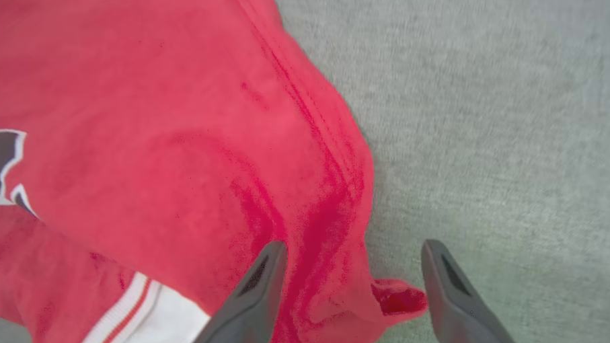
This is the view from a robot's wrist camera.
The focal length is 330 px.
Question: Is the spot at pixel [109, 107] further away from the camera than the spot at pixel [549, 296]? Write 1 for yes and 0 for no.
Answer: 1

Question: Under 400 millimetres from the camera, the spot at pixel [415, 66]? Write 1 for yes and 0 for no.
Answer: 1

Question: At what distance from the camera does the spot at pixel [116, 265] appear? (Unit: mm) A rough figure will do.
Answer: 142

